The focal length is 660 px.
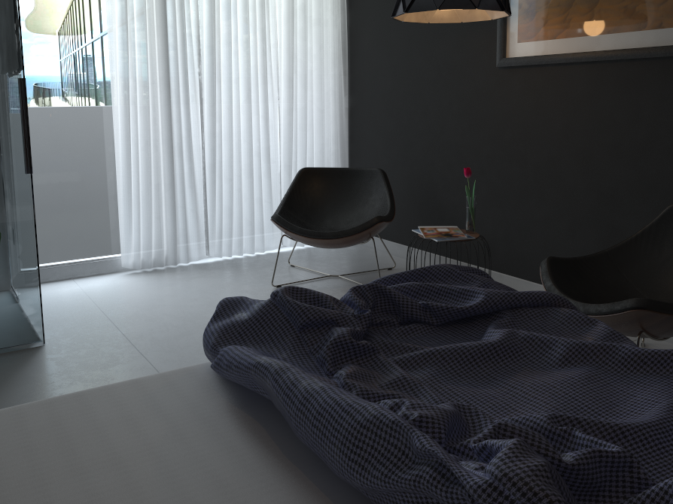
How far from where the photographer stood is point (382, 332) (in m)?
1.82

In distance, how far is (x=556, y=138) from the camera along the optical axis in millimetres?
3584

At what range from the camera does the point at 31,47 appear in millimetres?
4057

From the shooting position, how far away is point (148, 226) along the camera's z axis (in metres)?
4.53

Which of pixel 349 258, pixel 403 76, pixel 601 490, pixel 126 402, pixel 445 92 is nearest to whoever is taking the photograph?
pixel 601 490

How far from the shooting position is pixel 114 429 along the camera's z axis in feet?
4.97

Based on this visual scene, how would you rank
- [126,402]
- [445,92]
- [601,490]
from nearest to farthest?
[601,490] → [126,402] → [445,92]

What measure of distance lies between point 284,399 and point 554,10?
116 inches

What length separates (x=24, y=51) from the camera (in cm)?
404

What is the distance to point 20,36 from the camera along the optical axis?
9.57 ft

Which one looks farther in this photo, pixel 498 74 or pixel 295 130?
pixel 295 130

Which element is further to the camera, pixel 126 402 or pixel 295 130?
pixel 295 130

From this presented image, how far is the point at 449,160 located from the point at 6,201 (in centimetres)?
263

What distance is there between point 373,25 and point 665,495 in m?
4.28

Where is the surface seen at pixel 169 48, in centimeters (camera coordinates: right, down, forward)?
(-114, -138, 442)

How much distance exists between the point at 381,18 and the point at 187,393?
373 cm

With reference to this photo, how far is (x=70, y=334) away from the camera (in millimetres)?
3385

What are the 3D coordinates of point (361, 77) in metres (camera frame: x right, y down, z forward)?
(0.19, -1.34, 5.03)

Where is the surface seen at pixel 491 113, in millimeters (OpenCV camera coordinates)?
(936, -831, 3955)

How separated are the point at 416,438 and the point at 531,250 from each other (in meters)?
3.01

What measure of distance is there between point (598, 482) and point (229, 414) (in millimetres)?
811

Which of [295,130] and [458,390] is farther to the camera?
[295,130]

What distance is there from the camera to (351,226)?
4.41 metres
